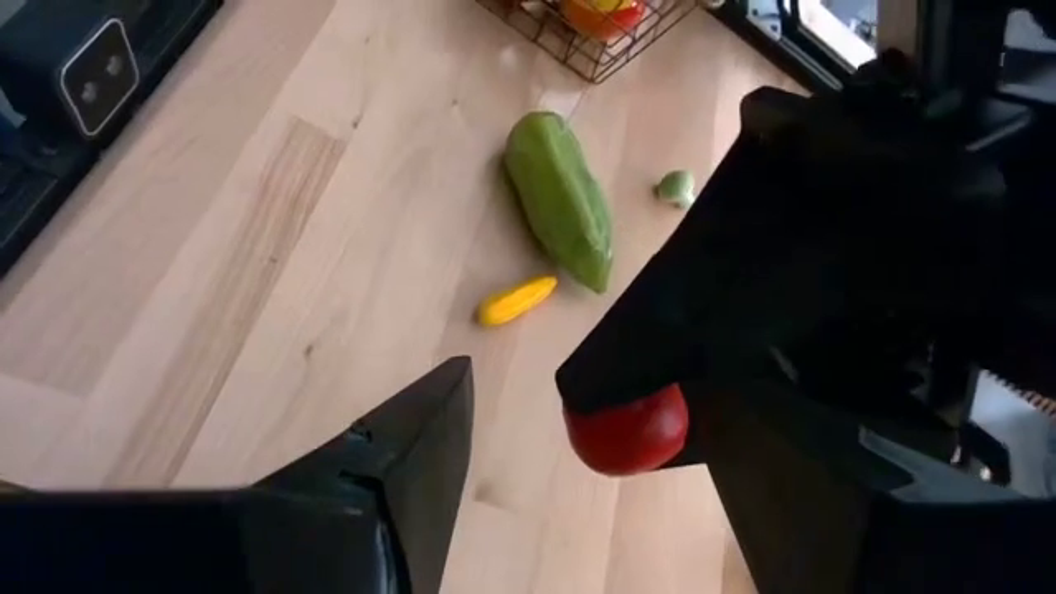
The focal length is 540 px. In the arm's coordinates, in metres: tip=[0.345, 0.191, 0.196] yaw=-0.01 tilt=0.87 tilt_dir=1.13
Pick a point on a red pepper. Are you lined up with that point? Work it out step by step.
Red pepper: pixel (629, 438)
Where the gripper would land, going straight down: (557, 398)
Offset right in the picture ≈ 0.015 m
Offset up in the picture ≈ -0.008 m
Picture right, in the arm's axes = (cos(yaw), sin(yaw)) = (cos(-0.01), sin(-0.01)) = (1.000, -0.010)
Picture up, in the arm's axes = (-sin(yaw), cos(yaw)) = (0.010, 1.000)
Move = offset right × picture right + offset up × picture up = 0.015 × (1.000, -0.010) + (-0.008) × (0.010, 1.000) = (0.015, -0.008) m
New position = tip + move = (0.345, 0.191) + (0.015, -0.008) = (0.360, 0.183) m
Distance to move = √(0.015² + (-0.008)²) = 0.017 m
Lined up (within 0.02 m)? 0.017 < 0.02, so yes
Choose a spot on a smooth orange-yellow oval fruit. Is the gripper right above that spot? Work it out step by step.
Smooth orange-yellow oval fruit: pixel (507, 304)
Where the gripper would land, going straight down: (557, 398)
Offset right in the picture ≈ 0.068 m, after correcting for the viewing angle (in raw pixels, the point is left of the landing spot)
Offset up in the picture ≈ 0.102 m
Picture right, in the arm's axes = (cos(yaw), sin(yaw)) = (cos(-0.01), sin(-0.01)) = (1.000, -0.010)
Picture up, in the arm's axes = (-sin(yaw), cos(yaw)) = (0.010, 1.000)
Move = offset right × picture right + offset up × picture up = 0.068 × (1.000, -0.010) + 0.102 × (0.010, 1.000) = (0.069, 0.101) m
New position = tip + move = (0.345, 0.191) + (0.069, 0.101) = (0.414, 0.292) m
Distance to move = √(0.069² + 0.101²) = 0.122 m
Lined up (within 0.02 m)? 0.122 ≥ 0.02, so no
